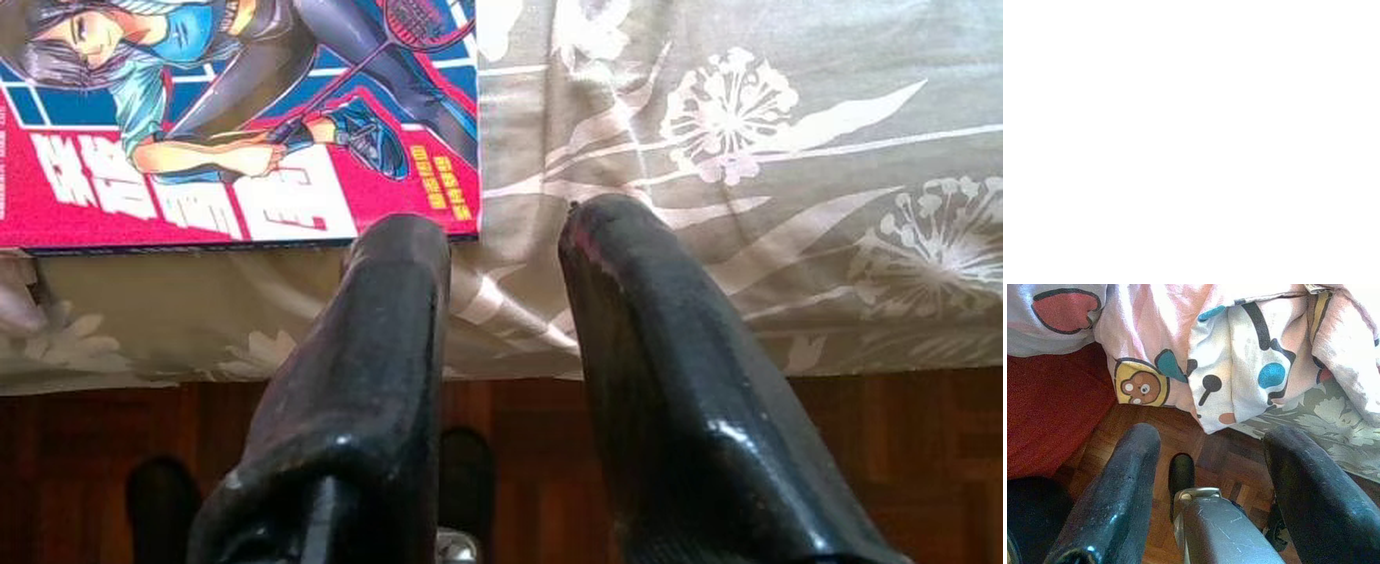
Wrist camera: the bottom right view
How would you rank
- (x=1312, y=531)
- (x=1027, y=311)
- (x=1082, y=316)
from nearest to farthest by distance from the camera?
(x=1312, y=531) → (x=1027, y=311) → (x=1082, y=316)

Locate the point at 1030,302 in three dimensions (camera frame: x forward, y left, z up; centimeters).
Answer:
(20.9, 14.6, 10.9)

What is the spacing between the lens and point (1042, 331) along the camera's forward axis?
23.4cm

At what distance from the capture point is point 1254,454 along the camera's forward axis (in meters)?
0.700

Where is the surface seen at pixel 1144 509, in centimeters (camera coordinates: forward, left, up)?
(7.3, 1.5, -2.7)

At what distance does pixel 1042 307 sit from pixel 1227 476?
594 millimetres

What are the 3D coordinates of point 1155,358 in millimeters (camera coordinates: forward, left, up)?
(267, 44, 75)

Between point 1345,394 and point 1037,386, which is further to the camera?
point 1037,386

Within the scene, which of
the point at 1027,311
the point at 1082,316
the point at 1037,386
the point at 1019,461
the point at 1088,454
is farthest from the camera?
the point at 1088,454

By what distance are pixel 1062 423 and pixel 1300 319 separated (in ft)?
1.526

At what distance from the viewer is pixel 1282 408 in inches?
12.81

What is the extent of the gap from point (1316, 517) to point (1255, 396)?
0.198 metres

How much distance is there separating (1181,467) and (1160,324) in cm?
44.7

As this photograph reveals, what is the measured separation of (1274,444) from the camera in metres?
0.092

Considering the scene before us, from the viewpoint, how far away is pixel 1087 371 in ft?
1.501

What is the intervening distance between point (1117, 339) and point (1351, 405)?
289 mm

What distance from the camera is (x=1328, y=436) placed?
35.3 cm

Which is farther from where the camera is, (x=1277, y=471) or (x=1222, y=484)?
(x=1222, y=484)

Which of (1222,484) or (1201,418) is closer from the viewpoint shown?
(1201,418)

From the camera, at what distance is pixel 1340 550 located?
0.056 meters

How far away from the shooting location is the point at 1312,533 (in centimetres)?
6.5

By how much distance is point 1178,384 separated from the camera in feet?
0.968

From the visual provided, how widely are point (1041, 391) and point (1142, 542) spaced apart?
1.364 ft
